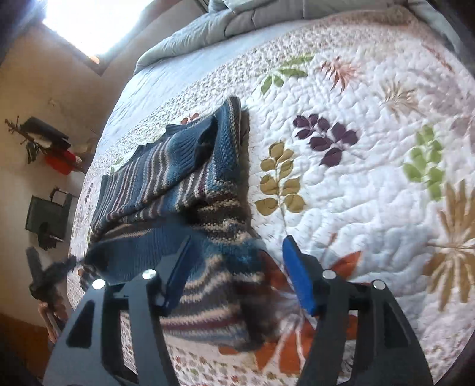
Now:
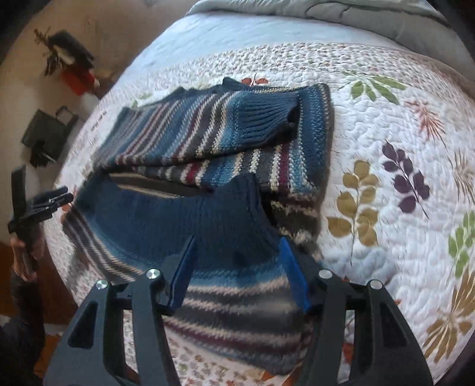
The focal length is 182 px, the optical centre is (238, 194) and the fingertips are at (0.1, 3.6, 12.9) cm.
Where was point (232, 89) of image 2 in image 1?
[172, 133]
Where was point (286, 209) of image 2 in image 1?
[214, 208]
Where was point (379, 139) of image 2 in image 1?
[290, 116]
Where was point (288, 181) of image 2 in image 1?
[204, 186]
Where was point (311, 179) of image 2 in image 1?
[220, 177]
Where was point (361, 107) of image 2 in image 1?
[271, 98]
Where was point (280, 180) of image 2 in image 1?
[199, 188]
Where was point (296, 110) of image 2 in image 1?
[208, 131]
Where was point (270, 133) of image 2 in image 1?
[194, 157]
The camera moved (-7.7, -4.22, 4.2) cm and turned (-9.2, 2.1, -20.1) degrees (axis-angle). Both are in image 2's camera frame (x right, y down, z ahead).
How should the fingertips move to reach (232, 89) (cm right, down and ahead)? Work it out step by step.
In image 1: (172, 133)
Lens distortion: too large to triangulate
Depth by eye ≈ 26.7 cm
Right of the camera ≈ -1.1 cm
Down from the camera ≈ -17.5 cm
Offset = (right, down, depth) - fingertips = (-1.1, -17.5, 26.7) - (0.1, 3.6, 12.9) = (-1.2, -21.1, 13.8) cm
Between the fingers? no
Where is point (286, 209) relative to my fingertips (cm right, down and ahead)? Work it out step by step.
In image 1: (214, 208)
Lens distortion: small
Corrected for the turn = (214, 208) rotated by (9.2, -2.1, 20.1) degrees = (209, 169)
Parallax in x = 209 - 286 = -77 px
Pixels from centre = 209 - 238 = -29 px
Depth = (focal length * move right - pixels from centre * move ahead) / parallax = (182 * (-7.7) - (-29) * 4.2) / (-77) = (-1401.4 - (-121.8)) / (-77) = -1279.6 / (-77) = 16.6 cm
Right of the camera = (x - centre x) * depth / focal length = (286 - 238) * 16.6 / 182 = 4.4 cm
Down from the camera = (y - centre y) * depth / focal length = (209 - 194) * 16.6 / 182 = 1.4 cm
Offset = (right, down, depth) - fingertips = (4.4, 1.4, 16.6) - (0.1, 3.6, 12.9) = (4.3, -2.2, 3.7) cm
Between the fingers? no
